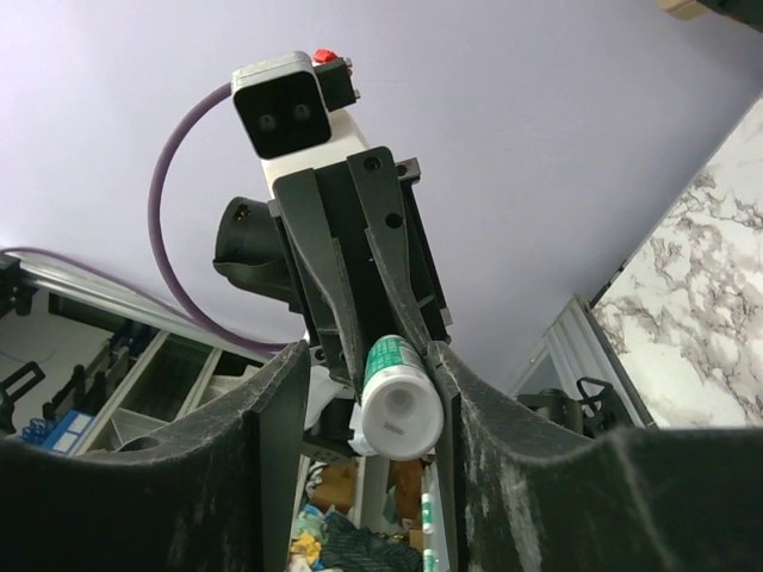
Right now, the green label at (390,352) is 0.5 inches from the gripper tips.
